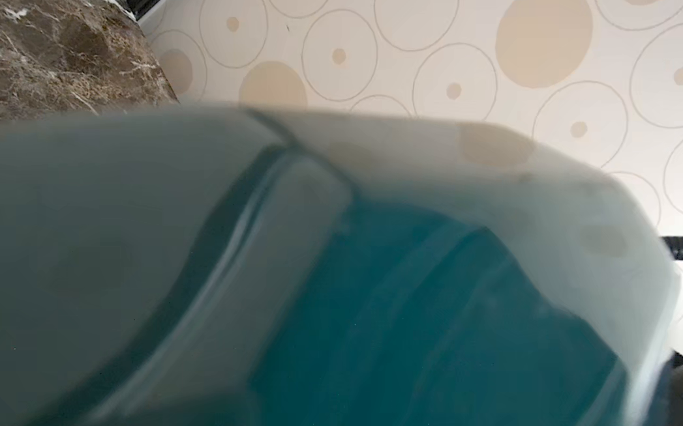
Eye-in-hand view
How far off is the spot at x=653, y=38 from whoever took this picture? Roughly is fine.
Approximately 54cm.
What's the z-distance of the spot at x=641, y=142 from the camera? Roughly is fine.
I'd say 56cm.
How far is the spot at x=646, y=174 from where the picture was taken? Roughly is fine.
The camera is 56cm from the spot at x=646, y=174.
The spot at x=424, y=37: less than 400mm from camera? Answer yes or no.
No
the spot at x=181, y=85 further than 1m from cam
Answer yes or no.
No
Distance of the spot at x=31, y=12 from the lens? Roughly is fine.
It's about 43cm away.
